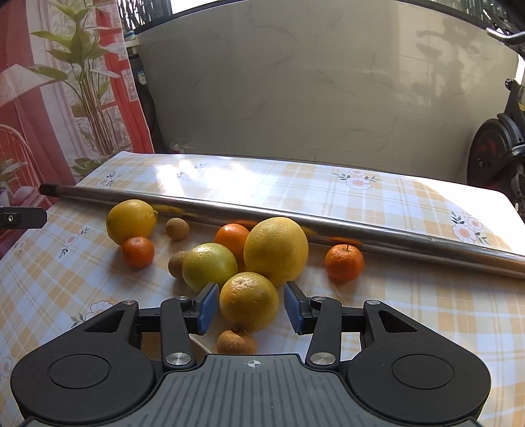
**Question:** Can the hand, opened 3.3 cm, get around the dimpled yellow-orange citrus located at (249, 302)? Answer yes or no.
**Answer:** no

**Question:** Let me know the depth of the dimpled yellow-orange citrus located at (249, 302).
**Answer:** 17 cm

